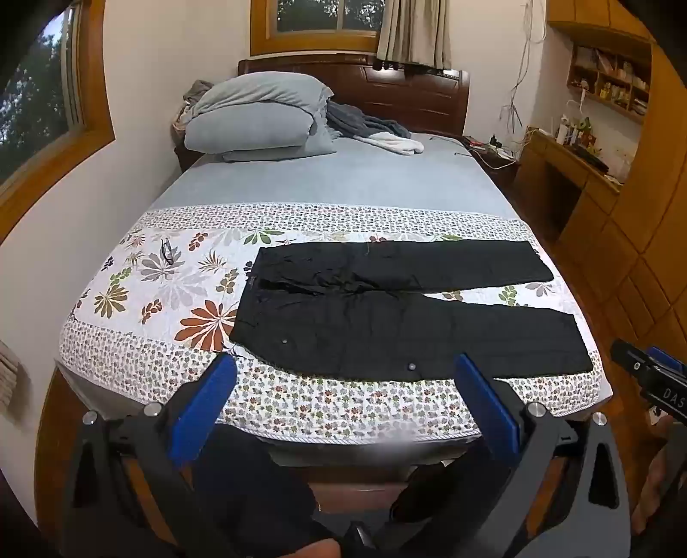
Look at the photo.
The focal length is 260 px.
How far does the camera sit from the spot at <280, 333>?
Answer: approx. 56.4 centimeters
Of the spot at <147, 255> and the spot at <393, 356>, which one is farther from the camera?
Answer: the spot at <147, 255>
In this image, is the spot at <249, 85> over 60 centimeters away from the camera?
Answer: yes
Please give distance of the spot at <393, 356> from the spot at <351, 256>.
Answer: approx. 33.4 centimeters
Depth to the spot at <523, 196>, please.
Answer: approx. 204.7 centimeters
